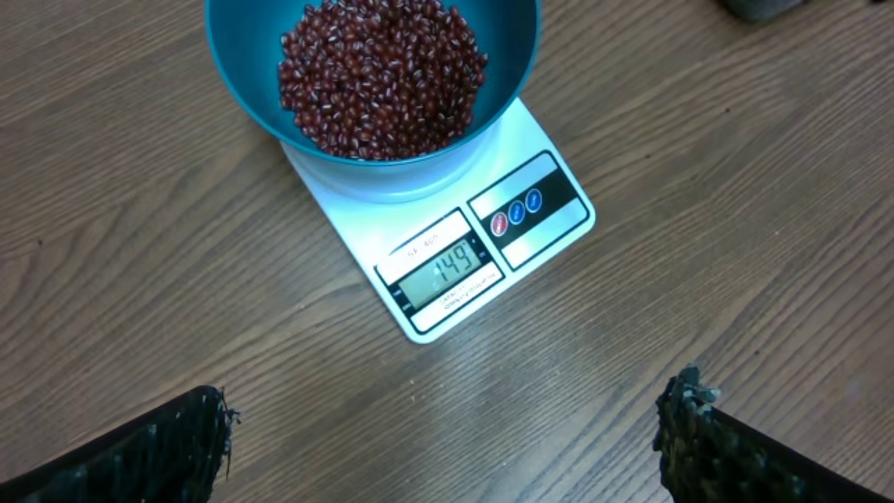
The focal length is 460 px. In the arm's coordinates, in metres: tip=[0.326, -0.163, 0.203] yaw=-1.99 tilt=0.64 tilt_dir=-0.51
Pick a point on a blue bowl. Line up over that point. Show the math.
Blue bowl: pixel (246, 23)
Where the gripper would land: (425, 361)
Gap right in the image: about -0.102 m
Gap up in the image: about 0.181 m
Image right, in the arm's axes = (cos(yaw), sin(yaw)) = (cos(-1.99), sin(-1.99)) = (-0.407, -0.913)
Image up, in the arm's axes = (-sin(yaw), cos(yaw)) = (0.913, -0.407)
Move = gap right * image right + gap up * image up = -0.102 * (-0.407, -0.913) + 0.181 * (0.913, -0.407) = (0.207, 0.019) m
Goal = tip + move = (0.326, -0.163) + (0.207, 0.019) = (0.533, -0.144) m
Length of the move = sqrt(0.207^2 + 0.019^2) = 0.208 m
Lined up before the move (within 0.02 m)? 0.208 >= 0.02, so no
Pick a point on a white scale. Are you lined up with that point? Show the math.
White scale: pixel (451, 222)
Where the gripper would land: (425, 361)
Gap right in the image: about 0.015 m
Gap up in the image: about 0.089 m
Image right, in the arm's axes = (cos(yaw), sin(yaw)) = (cos(-1.99), sin(-1.99)) = (-0.407, -0.913)
Image up, in the arm's axes = (-sin(yaw), cos(yaw)) = (0.913, -0.407)
Move = gap right * image right + gap up * image up = 0.015 * (-0.407, -0.913) + 0.089 * (0.913, -0.407) = (0.075, -0.050) m
Goal = tip + move = (0.326, -0.163) + (0.075, -0.050) = (0.401, -0.213) m
Length of the move = sqrt(0.075^2 + (-0.050)^2) = 0.090 m
Lined up (within 0.02 m)? 0.090 >= 0.02, so no
